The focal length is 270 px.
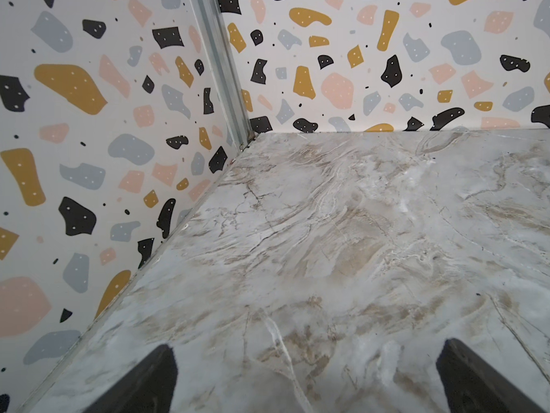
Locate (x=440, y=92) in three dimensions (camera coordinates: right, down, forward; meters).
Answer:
(0.269, -0.173, 0.407)

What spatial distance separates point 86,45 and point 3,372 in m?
0.284

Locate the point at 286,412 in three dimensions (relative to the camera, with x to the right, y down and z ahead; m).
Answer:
(0.008, 0.123, 0.177)

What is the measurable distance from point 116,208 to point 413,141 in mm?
405

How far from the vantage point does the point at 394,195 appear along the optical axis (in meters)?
0.308

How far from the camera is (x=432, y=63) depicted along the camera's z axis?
39.1 cm

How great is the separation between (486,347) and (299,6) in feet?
1.504

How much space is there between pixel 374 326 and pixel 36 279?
29.6cm

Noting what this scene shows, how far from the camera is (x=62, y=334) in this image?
0.957 ft

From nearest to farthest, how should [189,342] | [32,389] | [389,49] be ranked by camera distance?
[189,342] < [32,389] < [389,49]

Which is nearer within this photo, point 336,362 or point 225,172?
point 336,362

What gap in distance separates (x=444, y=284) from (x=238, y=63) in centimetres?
46.1

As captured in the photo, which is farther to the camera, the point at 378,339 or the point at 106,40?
the point at 106,40

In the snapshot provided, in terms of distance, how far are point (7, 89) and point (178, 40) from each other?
21.8cm

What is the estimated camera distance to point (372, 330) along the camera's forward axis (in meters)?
0.200

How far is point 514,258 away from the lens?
211mm

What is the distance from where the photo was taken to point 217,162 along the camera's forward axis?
1.589ft

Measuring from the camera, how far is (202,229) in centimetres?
34.5

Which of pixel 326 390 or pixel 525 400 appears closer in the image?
pixel 525 400

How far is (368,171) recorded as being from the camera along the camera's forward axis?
357mm

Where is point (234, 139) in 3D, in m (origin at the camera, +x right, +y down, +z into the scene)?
(-0.072, -0.119, 0.523)

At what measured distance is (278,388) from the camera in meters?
0.188

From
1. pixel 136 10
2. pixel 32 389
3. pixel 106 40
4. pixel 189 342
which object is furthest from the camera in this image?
pixel 136 10
